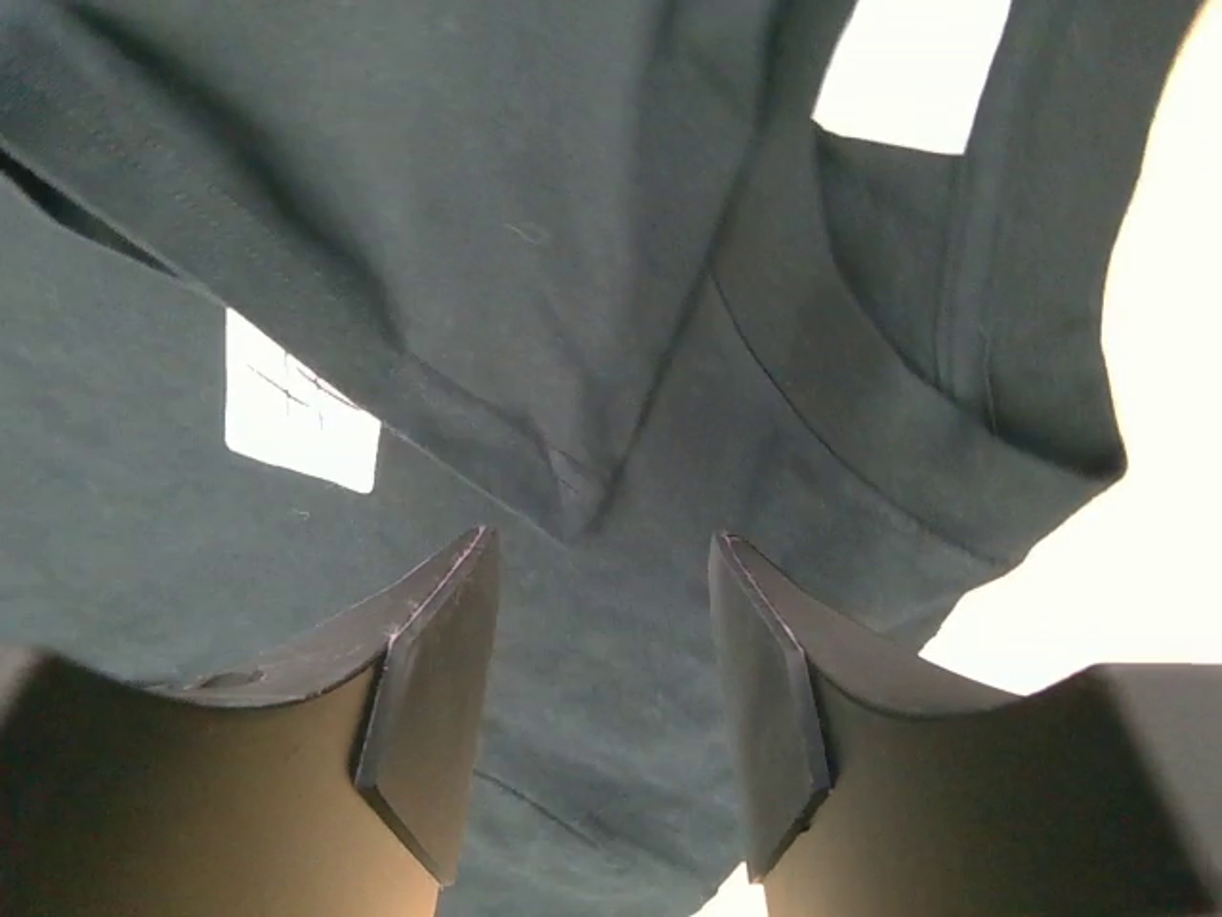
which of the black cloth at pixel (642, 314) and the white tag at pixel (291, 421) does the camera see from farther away The white tag.
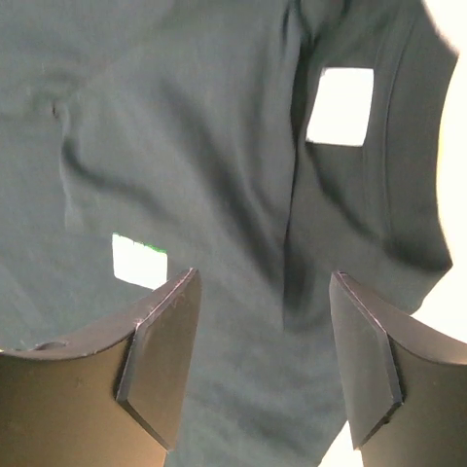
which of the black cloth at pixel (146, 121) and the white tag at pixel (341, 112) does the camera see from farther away The black cloth.
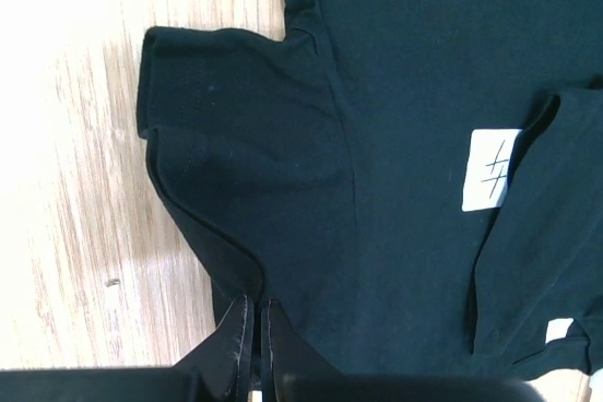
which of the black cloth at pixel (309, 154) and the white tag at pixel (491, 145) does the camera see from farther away The white tag.
